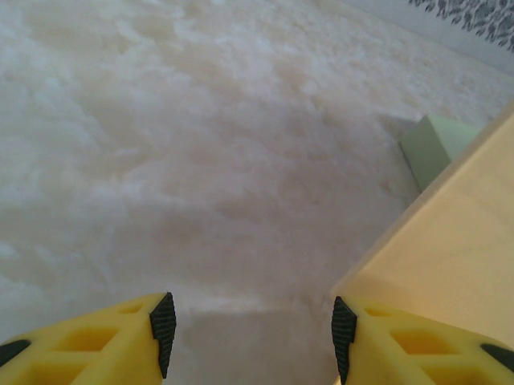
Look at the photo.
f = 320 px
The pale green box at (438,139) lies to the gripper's right.
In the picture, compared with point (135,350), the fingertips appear higher.
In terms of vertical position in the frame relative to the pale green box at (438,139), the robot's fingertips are further down.
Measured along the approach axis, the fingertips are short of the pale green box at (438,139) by 21.4 cm.
